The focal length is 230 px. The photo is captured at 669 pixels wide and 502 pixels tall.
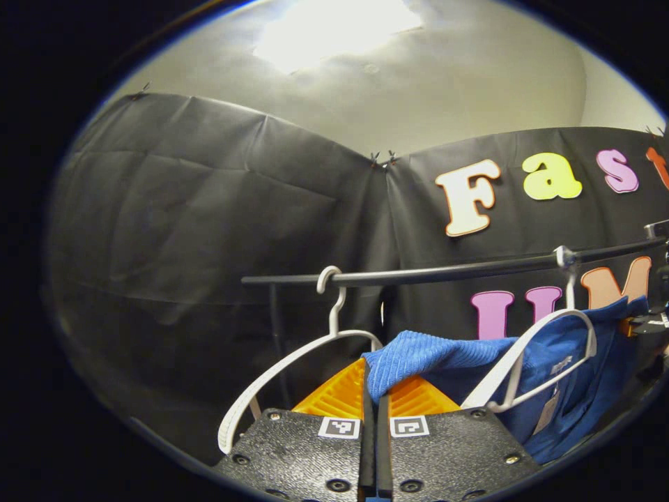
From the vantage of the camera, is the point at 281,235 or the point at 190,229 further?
the point at 281,235

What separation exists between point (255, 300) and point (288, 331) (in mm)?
115

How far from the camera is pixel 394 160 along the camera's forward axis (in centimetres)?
97.0

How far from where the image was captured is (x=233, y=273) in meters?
0.444

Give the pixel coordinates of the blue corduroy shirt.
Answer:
[445, 356]

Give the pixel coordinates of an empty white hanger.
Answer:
(288, 359)

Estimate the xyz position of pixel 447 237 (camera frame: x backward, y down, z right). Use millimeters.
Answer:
(-679, -53, 381)

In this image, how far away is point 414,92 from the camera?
1002 millimetres

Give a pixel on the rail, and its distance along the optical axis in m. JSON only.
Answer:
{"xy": [445, 271], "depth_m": 0.195}

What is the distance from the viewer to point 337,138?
1.050 meters

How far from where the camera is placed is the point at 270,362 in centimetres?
43.8

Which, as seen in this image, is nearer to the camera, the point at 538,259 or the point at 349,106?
the point at 538,259

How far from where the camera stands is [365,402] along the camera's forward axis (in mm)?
78

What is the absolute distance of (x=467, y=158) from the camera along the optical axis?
68.7cm

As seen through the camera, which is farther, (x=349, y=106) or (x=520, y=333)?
(x=349, y=106)

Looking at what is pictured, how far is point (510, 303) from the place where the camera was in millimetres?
480

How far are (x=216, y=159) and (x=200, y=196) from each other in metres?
0.136

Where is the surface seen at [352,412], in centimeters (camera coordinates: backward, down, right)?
(-7.2, 7.8, 0.3)

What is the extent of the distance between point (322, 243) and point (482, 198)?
1.825 feet

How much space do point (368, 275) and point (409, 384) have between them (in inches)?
5.53
